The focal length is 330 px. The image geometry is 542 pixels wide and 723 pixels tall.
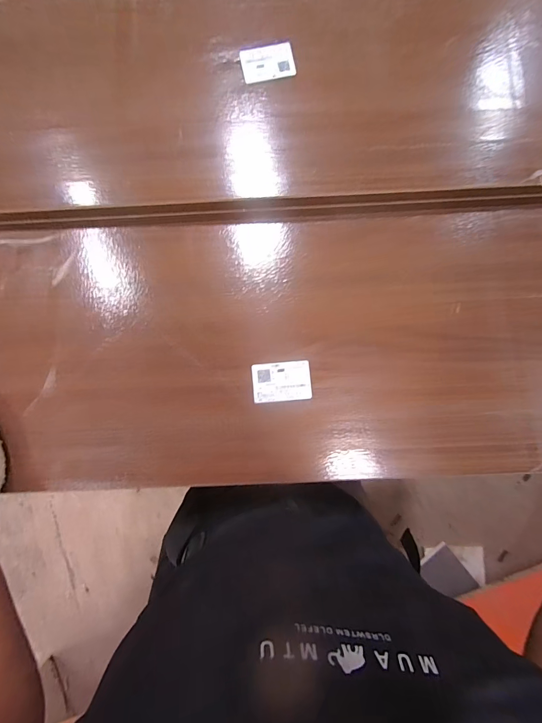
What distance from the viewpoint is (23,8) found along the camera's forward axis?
38.2cm

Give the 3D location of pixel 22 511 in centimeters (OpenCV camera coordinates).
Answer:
(-89.0, 54.0, 113.8)

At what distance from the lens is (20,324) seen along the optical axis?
1.129 ft

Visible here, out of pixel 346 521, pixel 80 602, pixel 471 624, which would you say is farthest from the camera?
pixel 80 602

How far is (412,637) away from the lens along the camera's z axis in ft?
0.667

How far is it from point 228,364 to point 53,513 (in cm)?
121.9

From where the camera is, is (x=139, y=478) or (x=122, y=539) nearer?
(x=139, y=478)

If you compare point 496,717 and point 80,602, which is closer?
point 496,717

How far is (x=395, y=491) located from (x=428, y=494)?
0.111 metres

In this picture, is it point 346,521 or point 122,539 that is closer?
point 346,521

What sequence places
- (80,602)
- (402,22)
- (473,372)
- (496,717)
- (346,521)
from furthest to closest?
(80,602) → (402,22) → (473,372) → (346,521) → (496,717)

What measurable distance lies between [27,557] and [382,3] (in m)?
1.678

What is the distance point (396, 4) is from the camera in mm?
392

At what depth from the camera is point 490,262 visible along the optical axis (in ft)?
1.217

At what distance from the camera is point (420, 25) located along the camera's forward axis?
15.48 inches

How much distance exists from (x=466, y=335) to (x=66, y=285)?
0.440m

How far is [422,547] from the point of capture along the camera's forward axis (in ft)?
3.790

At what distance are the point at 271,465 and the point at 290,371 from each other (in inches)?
3.97

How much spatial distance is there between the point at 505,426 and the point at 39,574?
151.0cm

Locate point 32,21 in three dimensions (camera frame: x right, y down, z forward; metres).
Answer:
(-0.278, -0.392, 0.383)

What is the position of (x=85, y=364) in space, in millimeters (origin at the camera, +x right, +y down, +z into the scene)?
(-202, 6, 349)

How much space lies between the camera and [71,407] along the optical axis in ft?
1.114

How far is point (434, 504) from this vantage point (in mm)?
1166
